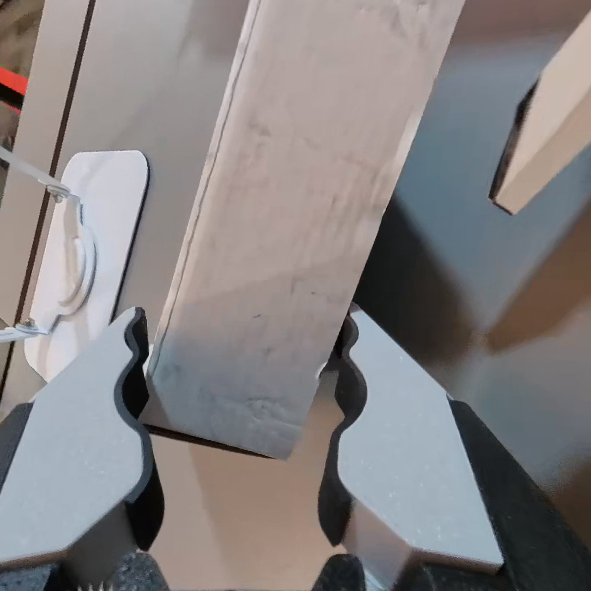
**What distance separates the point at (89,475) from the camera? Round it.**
Approx. 0.07m

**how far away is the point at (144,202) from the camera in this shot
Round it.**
Approx. 0.32m

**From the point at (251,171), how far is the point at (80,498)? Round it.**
Approx. 0.09m

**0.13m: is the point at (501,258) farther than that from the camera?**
Yes

